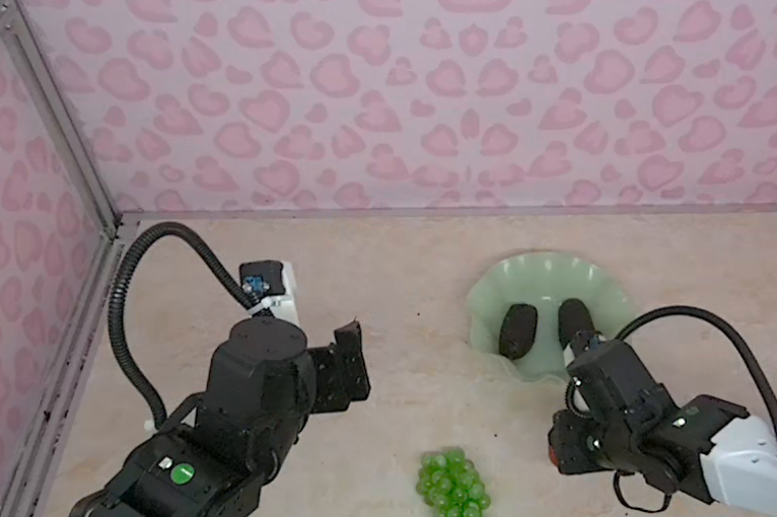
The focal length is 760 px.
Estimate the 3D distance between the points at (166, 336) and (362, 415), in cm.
31.8
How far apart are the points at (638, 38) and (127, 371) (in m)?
0.809
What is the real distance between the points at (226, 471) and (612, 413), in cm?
35.3
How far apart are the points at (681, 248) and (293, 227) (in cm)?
61.9
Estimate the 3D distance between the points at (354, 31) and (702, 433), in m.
0.696
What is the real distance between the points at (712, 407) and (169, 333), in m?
0.759
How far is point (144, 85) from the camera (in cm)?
108.4
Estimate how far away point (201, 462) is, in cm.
52.9
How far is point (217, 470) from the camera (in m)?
0.526
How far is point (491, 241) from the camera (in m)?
1.201
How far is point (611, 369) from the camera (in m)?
0.680
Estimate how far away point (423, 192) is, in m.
1.244
